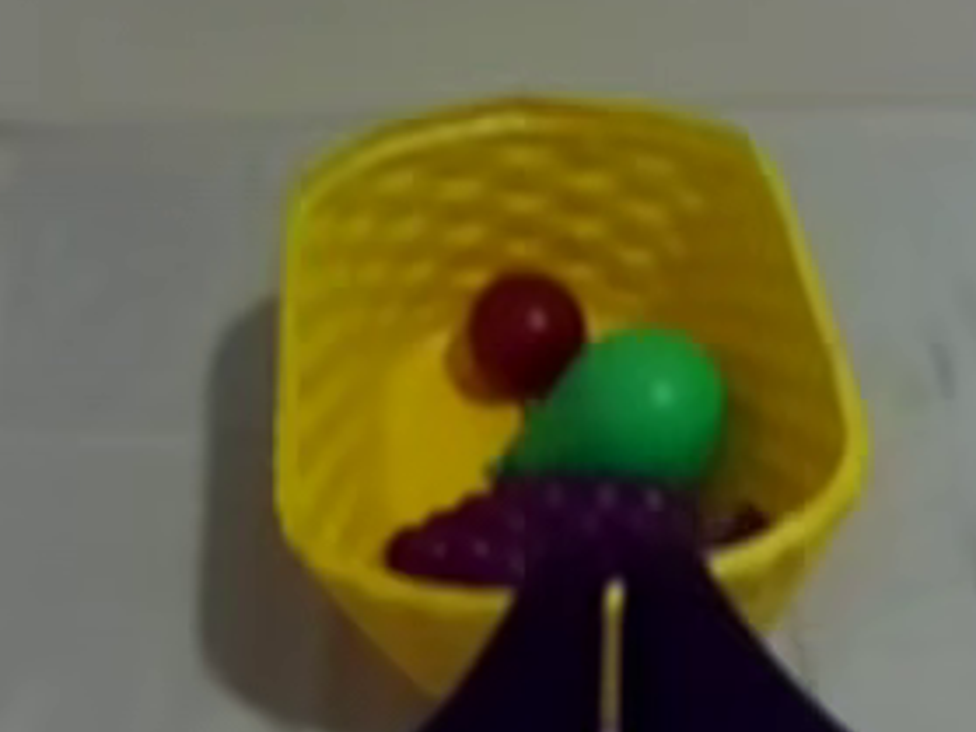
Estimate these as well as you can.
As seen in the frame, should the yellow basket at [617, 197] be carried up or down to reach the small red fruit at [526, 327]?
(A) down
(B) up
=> A
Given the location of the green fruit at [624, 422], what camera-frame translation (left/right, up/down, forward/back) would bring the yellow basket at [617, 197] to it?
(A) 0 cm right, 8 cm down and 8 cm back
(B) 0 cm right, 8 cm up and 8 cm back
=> A
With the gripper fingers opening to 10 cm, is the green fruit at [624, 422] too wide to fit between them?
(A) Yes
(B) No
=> B
